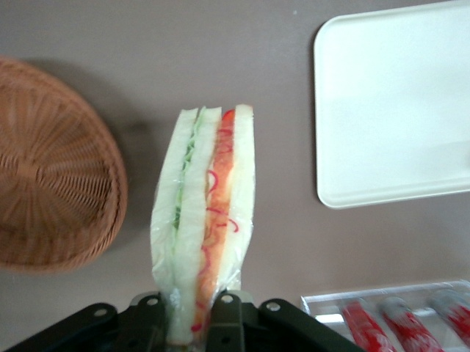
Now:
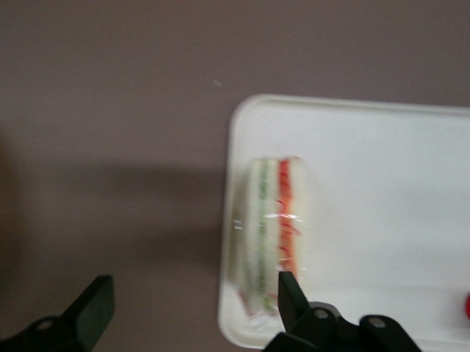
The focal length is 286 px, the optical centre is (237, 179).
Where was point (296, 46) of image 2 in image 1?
out of view
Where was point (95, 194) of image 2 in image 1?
hidden
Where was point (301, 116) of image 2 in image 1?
[367, 29]
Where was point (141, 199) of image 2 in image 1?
hidden
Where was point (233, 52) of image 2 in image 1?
out of view
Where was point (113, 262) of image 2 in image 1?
hidden
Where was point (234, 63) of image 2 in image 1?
out of view
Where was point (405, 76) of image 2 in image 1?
out of view
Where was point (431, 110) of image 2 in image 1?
out of view
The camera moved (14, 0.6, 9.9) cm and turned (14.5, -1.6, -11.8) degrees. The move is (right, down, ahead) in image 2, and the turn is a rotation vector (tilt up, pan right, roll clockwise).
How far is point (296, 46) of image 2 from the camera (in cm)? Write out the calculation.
Match in image 1: out of view, so can't triangulate
Depth by eye: about 29.1 cm
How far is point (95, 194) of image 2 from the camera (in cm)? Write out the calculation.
Match in image 1: hidden, so can't triangulate
Depth by eye: about 31.4 cm
